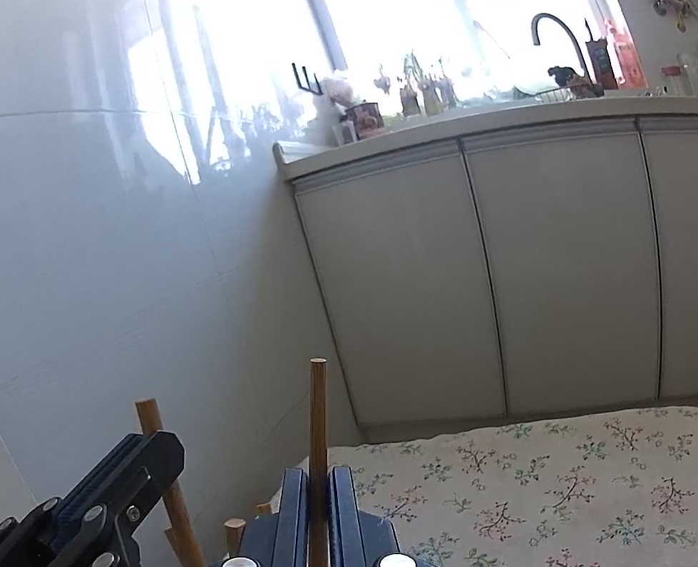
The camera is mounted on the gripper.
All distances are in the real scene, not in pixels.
**Point <520, 141> and point <507, 175>: distance?**
About 8.1 cm.

**Is point <194, 212> farther from the camera than point <520, 141>, or is it the other way around?**
The more distant is point <520, 141>.

**Is point <684, 329> more remote from the camera than point <248, 13>? Return a boolean.**
false

**Range to point <428, 36>?**
About 144.1 cm.

